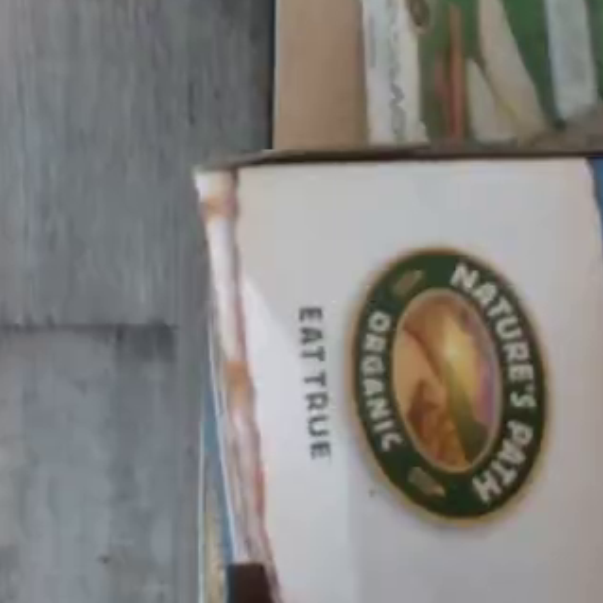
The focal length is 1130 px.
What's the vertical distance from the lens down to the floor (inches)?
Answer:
Approximately 16.5in.
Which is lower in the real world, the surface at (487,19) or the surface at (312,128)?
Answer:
The surface at (312,128).
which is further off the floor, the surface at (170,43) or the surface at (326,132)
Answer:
The surface at (326,132).
